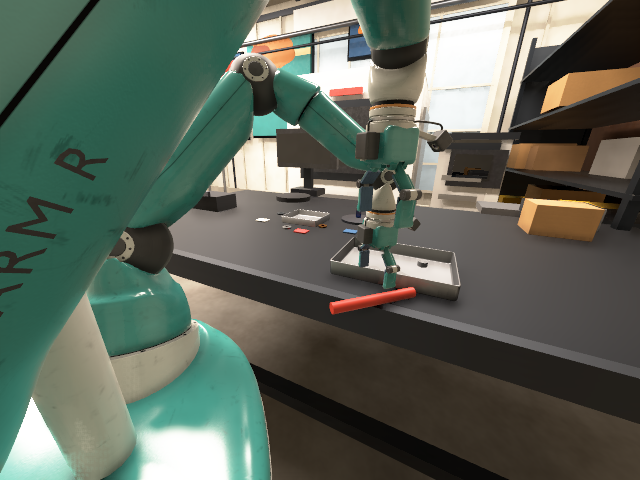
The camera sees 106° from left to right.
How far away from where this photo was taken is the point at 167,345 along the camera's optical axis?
1.107 ft

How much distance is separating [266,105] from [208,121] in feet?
0.348

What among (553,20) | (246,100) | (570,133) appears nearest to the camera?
(246,100)

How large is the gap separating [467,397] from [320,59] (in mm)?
6057

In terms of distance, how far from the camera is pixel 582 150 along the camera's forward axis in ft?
8.030

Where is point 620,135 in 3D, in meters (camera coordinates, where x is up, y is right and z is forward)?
(1.244, 3.576, 2.882)

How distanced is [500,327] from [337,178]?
2860 mm

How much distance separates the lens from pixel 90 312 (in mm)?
214

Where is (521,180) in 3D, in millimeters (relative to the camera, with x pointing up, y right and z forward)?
(908, 3074, 3695)

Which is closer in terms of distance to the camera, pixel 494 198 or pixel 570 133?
pixel 494 198

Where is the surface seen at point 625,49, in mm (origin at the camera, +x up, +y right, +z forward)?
(1791, 2873, 2277)

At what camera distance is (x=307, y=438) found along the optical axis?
1071mm

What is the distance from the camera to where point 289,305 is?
0.686 metres

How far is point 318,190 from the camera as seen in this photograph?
2002mm

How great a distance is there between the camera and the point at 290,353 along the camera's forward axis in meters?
1.523

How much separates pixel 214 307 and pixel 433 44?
17.709 ft

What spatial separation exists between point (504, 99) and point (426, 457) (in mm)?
5127

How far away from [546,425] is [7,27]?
1.805 metres

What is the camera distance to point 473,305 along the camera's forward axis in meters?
0.583

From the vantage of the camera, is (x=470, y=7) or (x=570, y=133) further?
(x=470, y=7)

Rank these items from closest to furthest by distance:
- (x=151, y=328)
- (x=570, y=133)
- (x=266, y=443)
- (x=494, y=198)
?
(x=266, y=443) → (x=151, y=328) → (x=494, y=198) → (x=570, y=133)

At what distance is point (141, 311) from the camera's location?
0.327m

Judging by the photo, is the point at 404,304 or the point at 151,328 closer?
the point at 151,328
